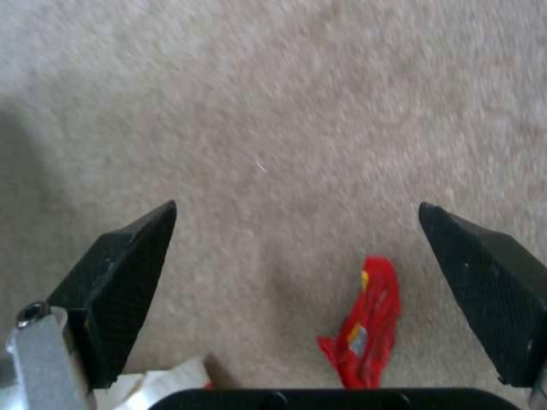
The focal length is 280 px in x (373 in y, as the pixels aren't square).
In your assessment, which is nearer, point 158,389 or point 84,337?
point 84,337

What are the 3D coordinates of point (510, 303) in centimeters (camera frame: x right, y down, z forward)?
(6.5, 2.1, 7.6)

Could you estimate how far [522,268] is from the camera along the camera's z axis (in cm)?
7.7

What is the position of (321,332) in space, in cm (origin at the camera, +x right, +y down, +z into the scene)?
(3.4, 7.0, 20.1)

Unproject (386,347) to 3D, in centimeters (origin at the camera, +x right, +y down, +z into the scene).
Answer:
(7.7, 7.4, 19.0)

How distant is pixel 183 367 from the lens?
0.677ft

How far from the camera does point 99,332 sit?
0.072 metres

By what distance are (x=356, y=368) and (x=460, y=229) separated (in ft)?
0.409

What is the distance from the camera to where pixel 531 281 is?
73 millimetres

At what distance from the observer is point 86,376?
0.070 metres

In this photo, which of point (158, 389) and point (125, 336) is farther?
point (158, 389)

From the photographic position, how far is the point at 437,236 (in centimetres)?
10.6

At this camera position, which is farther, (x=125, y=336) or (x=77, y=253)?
(x=77, y=253)

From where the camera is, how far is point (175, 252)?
0.224 meters

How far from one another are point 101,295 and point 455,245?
112 mm

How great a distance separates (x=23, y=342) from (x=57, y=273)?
214 millimetres

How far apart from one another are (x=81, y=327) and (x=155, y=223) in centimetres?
3.8

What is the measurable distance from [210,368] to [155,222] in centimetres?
14.1

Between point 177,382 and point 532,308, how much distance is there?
20.3 centimetres

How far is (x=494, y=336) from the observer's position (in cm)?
8.1

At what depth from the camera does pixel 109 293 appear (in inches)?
2.98
